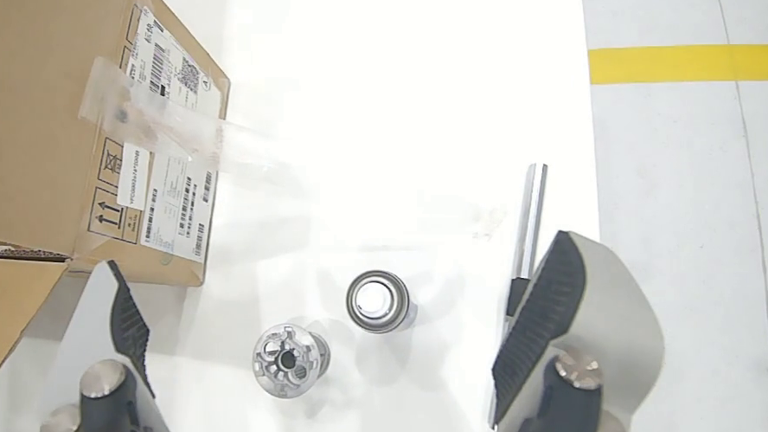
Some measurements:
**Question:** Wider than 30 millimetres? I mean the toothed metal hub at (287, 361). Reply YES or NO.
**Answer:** YES

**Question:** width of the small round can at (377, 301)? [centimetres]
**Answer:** Roughly 4.2 centimetres.

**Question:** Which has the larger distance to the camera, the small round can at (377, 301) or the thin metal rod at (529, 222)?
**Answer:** I think the thin metal rod.

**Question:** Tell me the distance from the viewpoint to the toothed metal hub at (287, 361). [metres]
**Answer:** 0.331 metres or so.

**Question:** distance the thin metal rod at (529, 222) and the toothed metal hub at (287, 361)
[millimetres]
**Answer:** About 235 millimetres.

